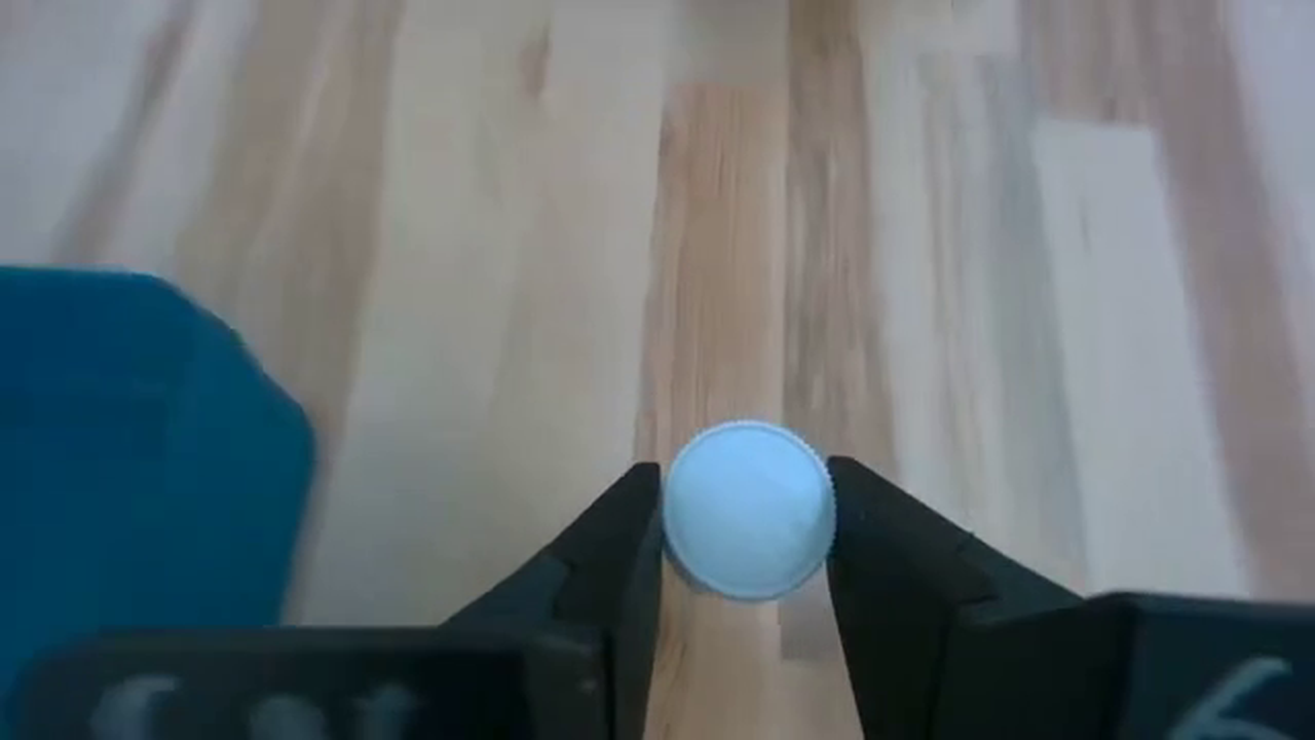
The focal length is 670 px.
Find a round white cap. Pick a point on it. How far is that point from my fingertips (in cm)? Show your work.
Where the fingertips would meet: pixel (726, 485), depth ≈ 10.9 cm
Round white cap: pixel (746, 492), depth ≈ 9.7 cm
Ahead = object depth - fingertip depth = 9.7 - 10.9 = -1.2 cm
Right of the fingertips ≈ 0.2 cm
Down from the fingertips ≈ -0.1 cm
Straight-line distance = sqrt(ahead^2 + right^2 + down^2) = sqrt((-1.2)^2 + 0.2^2 + (-0.1)^2) = 1.2 cm
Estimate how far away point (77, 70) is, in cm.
23.4
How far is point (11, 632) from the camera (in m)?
0.176
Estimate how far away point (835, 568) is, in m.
0.094
